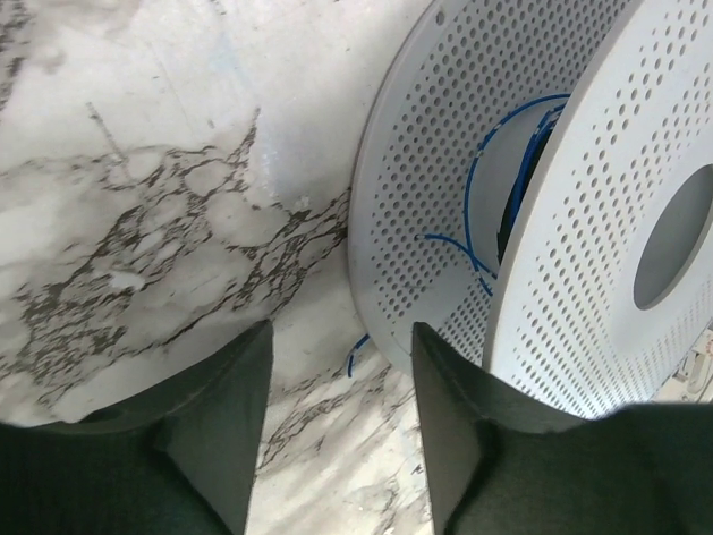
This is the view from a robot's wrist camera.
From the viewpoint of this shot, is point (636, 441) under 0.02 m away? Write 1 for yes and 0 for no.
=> 0
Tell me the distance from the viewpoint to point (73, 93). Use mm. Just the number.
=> 99
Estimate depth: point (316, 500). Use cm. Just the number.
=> 20.9
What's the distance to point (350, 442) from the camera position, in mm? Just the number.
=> 205
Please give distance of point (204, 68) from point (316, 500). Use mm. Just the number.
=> 189
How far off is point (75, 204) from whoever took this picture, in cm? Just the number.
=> 10.8
